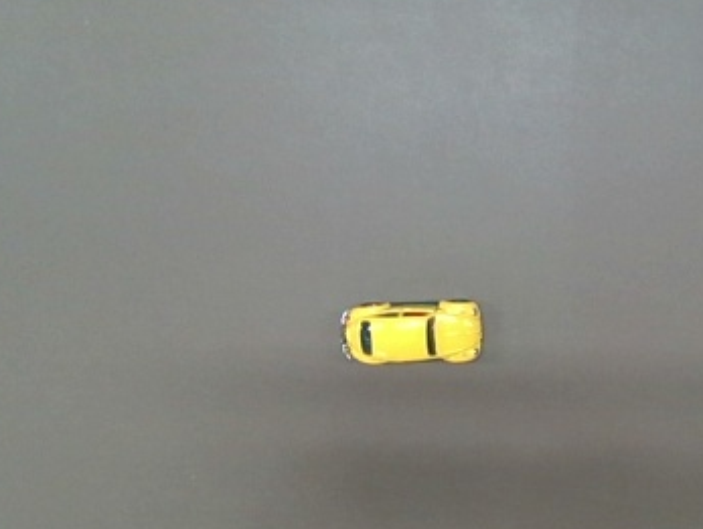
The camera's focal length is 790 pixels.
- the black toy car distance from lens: Not visible
- pixel of the yellow beetle car: (410, 333)
